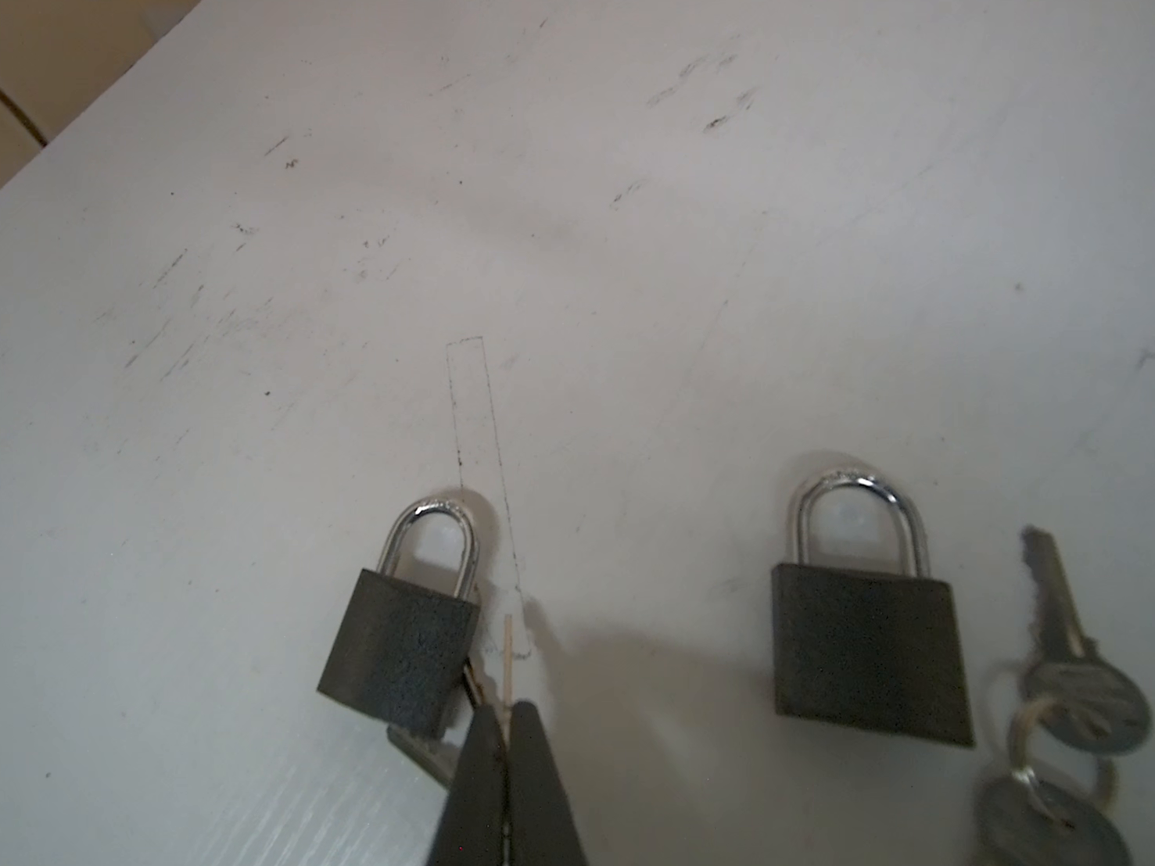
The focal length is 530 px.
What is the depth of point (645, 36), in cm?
20.8
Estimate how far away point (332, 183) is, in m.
0.215
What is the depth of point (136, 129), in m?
0.267
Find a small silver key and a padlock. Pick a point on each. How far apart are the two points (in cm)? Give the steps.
Small silver key: pixel (1101, 721), depth ~ 9.7 cm
Padlock: pixel (866, 629), depth ~ 10.3 cm
Difference in the image plane ~ 4.1 cm
Depth difference = 10.3 - 9.7 = 0.6 cm
Distance = sqrt(difference in the image plane**2 + depth difference**2) = sqrt(4.1**2 + 0.6**2) = 4.1 cm
